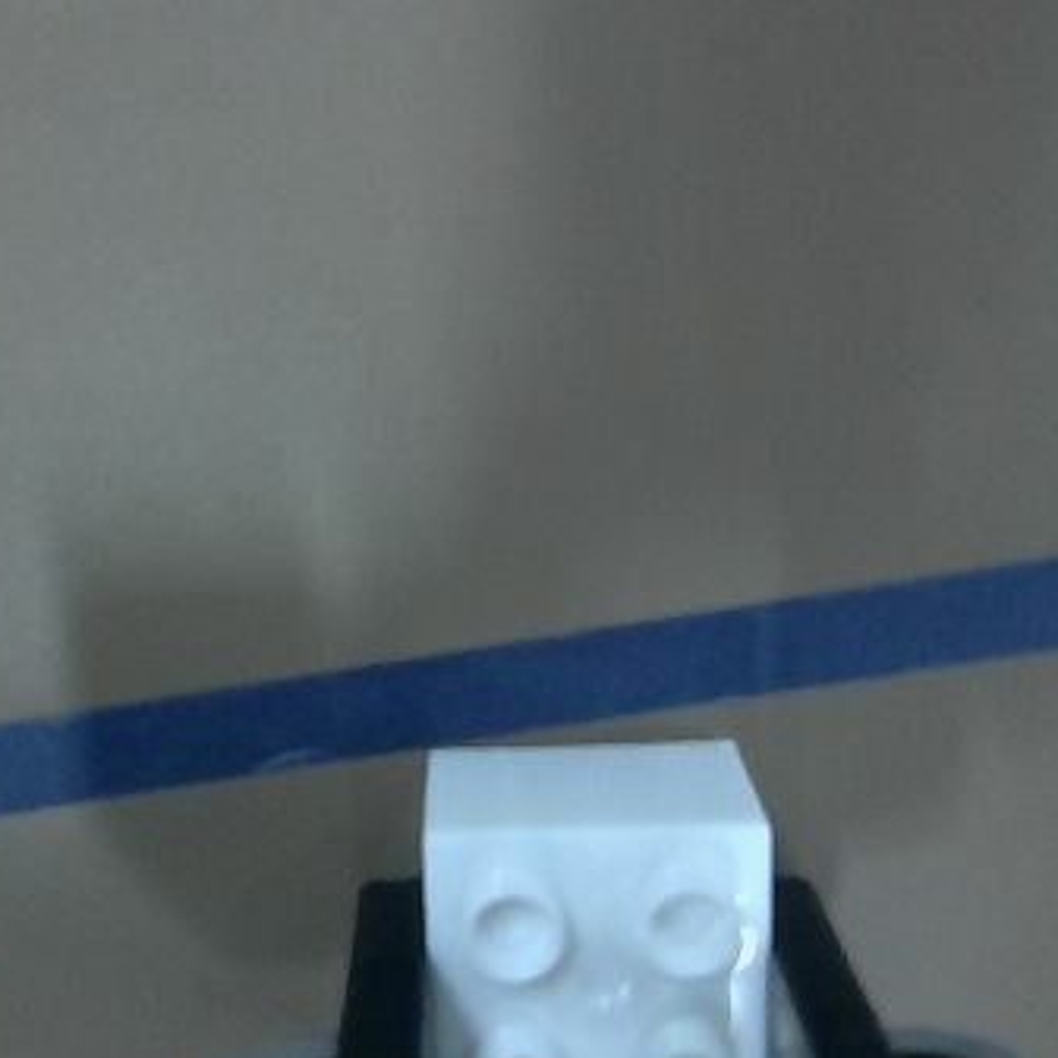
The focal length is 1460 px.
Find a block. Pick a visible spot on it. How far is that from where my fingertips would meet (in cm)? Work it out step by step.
Where the fingertips would meet: at (584, 970), depth: about 16.0 cm
Block: at (593, 873), depth: about 13.8 cm
Forward = object depth - fingertip depth = 13.8 - 16.0 = -2.2 cm
Right of the fingertips: about -0.1 cm
Down from the fingertips: about -1.7 cm
Total distance = sqrt(forward^2 + right^2 + down^2) = sqrt((-2.2)^2 + (-0.1)^2 + (-1.7)^2) = 2.8 cm
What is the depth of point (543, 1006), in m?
0.139
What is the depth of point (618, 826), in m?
0.138
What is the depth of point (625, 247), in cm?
14.7
